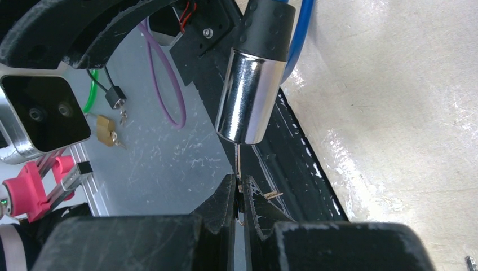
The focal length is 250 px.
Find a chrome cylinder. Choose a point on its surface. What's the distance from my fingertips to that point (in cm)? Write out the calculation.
Where the fingertips would meet: pixel (240, 182), depth ≈ 14.8 cm
Chrome cylinder: pixel (254, 73), depth ≈ 9.9 cm
Ahead = object depth - fingertip depth = 9.9 - 14.8 = -4.9 cm
Right of the fingertips ≈ 0.6 cm
Down from the fingertips ≈ -5.3 cm
Distance = sqrt(ahead^2 + right^2 + down^2) = sqrt((-4.9)^2 + 0.6^2 + (-5.3)^2) = 7.2 cm
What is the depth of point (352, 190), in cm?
26.5
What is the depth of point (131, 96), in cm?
45.3
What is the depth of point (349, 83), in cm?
25.2
